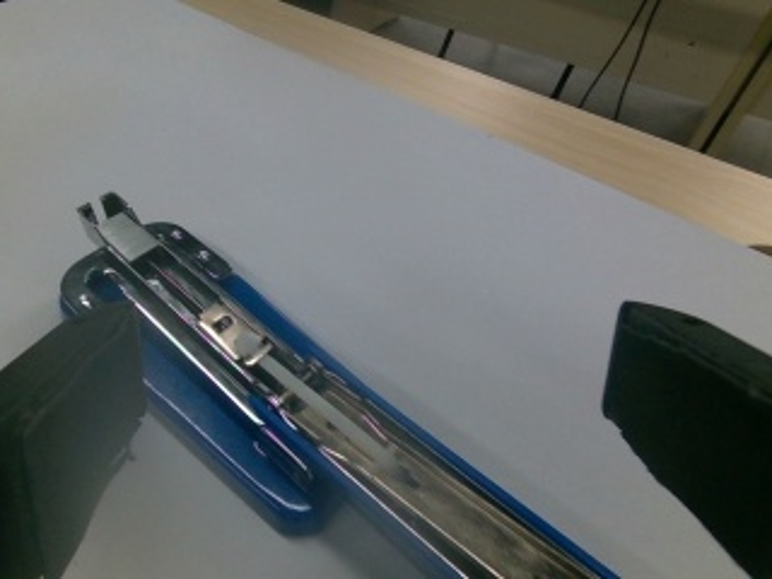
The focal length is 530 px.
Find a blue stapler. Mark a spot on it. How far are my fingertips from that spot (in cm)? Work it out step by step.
Where the fingertips would meet: at (366, 319), depth ≈ 11.2 cm
Blue stapler: at (297, 435), depth ≈ 13.7 cm
Ahead = object depth - fingertip depth = 13.7 - 11.2 = 2.5 cm
Right of the fingertips ≈ -1.6 cm
Down from the fingertips ≈ 3.2 cm
Total distance = sqrt(ahead^2 + right^2 + down^2) = sqrt(2.5^2 + (-1.6)^2 + 3.2^2) = 4.4 cm
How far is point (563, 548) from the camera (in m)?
0.11
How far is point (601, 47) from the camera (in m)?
1.17
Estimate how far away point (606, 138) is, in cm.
32.2
